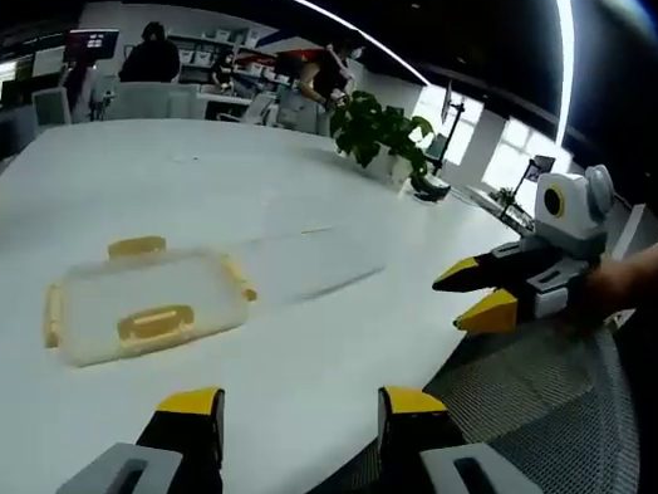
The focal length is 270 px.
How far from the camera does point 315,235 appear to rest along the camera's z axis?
0.39m

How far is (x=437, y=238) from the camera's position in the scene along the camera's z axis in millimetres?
597

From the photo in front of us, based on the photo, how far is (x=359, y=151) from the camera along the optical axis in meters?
0.83

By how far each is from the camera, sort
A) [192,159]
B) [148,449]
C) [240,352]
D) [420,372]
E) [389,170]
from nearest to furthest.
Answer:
[148,449] → [240,352] → [420,372] → [192,159] → [389,170]

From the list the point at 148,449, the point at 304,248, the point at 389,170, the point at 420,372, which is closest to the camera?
the point at 148,449

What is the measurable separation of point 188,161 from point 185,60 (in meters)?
5.00

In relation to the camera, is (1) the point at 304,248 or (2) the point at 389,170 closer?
(1) the point at 304,248

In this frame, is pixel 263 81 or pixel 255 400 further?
pixel 263 81

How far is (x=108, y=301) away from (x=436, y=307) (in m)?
0.39

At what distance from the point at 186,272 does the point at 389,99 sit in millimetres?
6575

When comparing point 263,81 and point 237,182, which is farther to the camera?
point 263,81

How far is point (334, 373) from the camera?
20.2 cm

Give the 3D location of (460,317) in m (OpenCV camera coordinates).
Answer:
(0.097, 0.050, 0.174)

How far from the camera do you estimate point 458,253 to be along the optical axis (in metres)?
0.57

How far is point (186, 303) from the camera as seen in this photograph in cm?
20.5

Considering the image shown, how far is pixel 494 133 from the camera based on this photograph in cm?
450.3

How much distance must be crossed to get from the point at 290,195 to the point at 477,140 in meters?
5.78

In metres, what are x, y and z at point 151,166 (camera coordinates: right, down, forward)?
(-0.343, -0.164, 0.420)

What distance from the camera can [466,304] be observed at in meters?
0.39

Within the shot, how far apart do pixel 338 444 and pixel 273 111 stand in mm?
3357

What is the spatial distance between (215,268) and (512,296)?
0.892 feet

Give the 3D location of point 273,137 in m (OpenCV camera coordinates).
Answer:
(-0.213, -0.430, 0.966)

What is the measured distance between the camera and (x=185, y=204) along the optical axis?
343 mm
